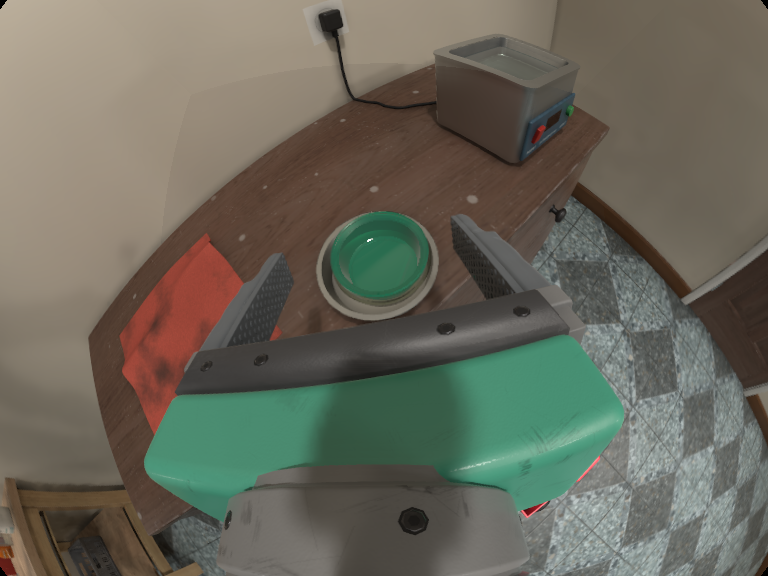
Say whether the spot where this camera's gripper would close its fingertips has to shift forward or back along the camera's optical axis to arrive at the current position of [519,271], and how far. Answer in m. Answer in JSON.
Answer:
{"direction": "back", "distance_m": 0.081}

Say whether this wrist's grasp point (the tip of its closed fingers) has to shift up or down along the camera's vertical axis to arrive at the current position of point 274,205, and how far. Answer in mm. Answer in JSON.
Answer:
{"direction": "up", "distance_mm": 99}

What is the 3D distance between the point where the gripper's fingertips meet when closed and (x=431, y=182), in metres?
0.23

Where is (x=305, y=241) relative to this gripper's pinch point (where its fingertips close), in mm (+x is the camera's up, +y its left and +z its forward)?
(35, 91, 174)

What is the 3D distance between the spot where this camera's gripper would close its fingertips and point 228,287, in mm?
257

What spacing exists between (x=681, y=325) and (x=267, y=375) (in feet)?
5.75

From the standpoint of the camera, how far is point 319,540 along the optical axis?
0.03 meters

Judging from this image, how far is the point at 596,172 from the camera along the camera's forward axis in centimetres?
103.9

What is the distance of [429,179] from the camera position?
371 millimetres

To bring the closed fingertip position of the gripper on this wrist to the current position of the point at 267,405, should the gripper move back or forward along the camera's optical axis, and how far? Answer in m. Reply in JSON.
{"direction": "back", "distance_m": 0.127}

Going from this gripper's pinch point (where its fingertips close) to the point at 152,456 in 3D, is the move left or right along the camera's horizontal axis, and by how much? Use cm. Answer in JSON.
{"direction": "left", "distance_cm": 4.6}

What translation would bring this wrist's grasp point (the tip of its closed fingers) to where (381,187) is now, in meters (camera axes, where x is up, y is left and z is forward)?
(0.113, -0.007, 0.193)

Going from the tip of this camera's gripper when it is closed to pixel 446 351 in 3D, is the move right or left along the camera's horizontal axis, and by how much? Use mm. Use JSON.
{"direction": "right", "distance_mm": 24}

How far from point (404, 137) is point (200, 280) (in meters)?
0.38

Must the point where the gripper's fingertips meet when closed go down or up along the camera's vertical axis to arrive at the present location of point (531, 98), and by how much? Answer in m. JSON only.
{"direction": "up", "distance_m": 0.200}

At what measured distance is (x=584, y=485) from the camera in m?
0.73

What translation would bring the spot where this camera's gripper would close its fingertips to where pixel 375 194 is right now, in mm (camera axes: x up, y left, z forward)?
(101, 1, 189)

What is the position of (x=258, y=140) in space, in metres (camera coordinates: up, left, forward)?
(0.272, 0.231, 0.444)

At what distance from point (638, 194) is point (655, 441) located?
1.12 meters

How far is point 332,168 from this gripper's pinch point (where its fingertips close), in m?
0.28
